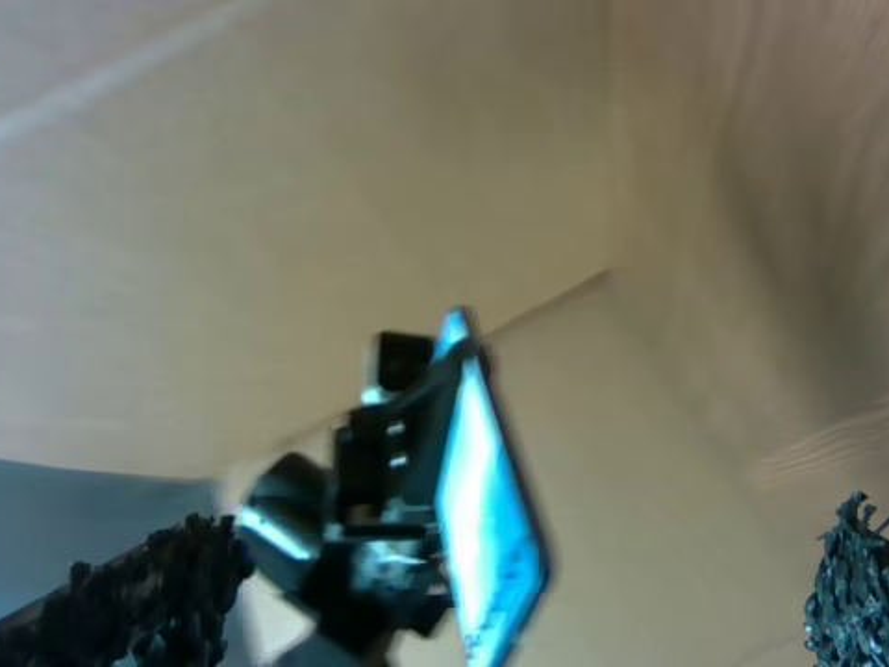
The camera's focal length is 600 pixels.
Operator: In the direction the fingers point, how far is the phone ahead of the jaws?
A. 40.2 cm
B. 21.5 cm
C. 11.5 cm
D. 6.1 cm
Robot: C.
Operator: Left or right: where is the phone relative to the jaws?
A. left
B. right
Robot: A.
